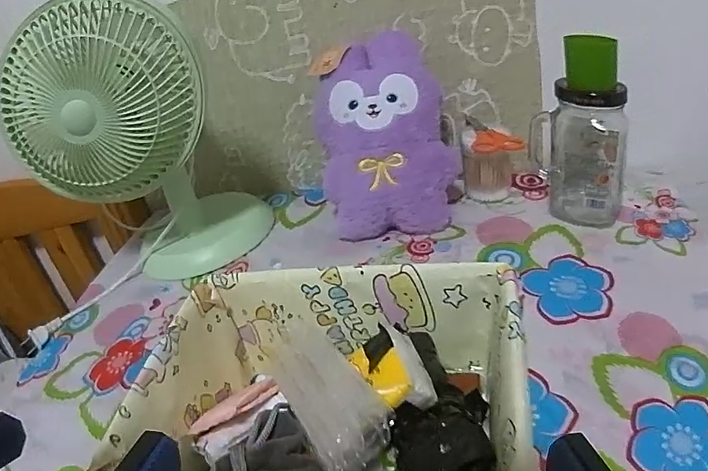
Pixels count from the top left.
**Question:** Assuming the lens faces north, is the yellow pack east or west of the green desk fan?
**Answer:** east

**Question:** After releasing the green cup, which way in the camera image should the wrist move to get to the purple plush rabbit, left or right?
**Answer:** left

**Question:** A curtain drawn sideways across the camera's view hides the green cup sooner than the yellow pack. Was it drawn from the right or left?
**Answer:** right

**Question:** Which direction should the green desk fan be pushed, toward the camera or away from the camera, so it ends up the same distance from the lens as the yellow pack?
**Answer:** toward the camera

**Question:** If the two vertical halves of the frame changed places, would the green desk fan be found to the right of the centre line?
**Answer:** yes

